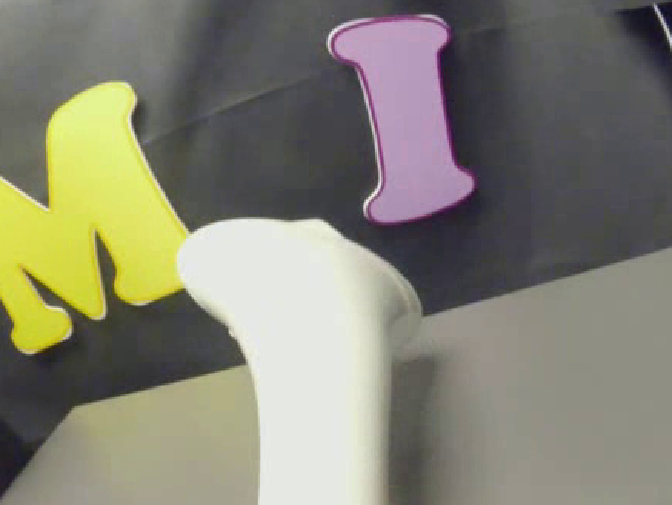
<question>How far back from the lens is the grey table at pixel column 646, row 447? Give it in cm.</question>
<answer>approx. 14.9 cm</answer>
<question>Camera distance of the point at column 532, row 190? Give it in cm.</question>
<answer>approx. 62.6 cm</answer>
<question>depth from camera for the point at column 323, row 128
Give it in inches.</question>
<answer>approx. 23.4 in</answer>
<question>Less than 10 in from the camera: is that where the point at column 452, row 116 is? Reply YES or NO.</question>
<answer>NO</answer>
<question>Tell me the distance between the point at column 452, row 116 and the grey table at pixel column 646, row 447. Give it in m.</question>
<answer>approx. 0.562 m</answer>
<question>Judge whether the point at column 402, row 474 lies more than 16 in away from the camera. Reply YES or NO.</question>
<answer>NO</answer>
